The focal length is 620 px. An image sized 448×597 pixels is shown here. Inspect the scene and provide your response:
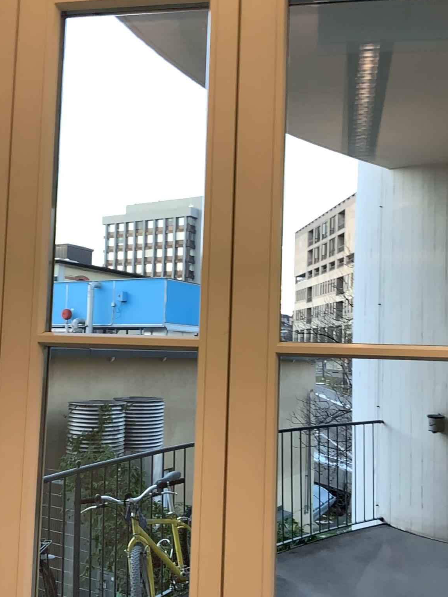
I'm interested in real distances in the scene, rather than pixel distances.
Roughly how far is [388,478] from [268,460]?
2019mm

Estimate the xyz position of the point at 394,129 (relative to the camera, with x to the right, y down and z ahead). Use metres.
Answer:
(1.31, -1.30, 4.80)

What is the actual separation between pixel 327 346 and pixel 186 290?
7.39ft

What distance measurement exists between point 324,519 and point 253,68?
1966 mm

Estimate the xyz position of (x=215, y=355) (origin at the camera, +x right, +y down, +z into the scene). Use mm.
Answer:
(-17, 120, 1313)

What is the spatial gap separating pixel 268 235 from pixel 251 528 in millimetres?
607

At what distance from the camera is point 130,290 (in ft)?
9.40

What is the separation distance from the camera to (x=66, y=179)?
7.31 feet

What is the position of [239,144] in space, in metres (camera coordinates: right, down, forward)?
(0.03, -0.33, 1.35)

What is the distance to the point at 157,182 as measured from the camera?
10.5ft

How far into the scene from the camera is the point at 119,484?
2.74 meters

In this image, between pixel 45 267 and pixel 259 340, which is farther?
pixel 45 267

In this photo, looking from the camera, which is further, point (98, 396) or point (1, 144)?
point (98, 396)

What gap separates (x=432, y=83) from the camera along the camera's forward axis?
412cm

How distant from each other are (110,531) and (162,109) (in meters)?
2.07

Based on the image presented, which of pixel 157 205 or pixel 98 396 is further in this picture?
pixel 157 205

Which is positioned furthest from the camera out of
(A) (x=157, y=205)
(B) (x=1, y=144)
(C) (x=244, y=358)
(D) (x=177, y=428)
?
(D) (x=177, y=428)

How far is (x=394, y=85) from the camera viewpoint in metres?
4.15

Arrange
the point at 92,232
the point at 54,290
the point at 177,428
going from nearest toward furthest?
the point at 54,290 < the point at 92,232 < the point at 177,428

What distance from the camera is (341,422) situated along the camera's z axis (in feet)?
8.84

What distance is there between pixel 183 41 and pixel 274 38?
2253 millimetres

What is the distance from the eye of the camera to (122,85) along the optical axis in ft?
8.80

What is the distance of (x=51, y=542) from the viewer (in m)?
2.14
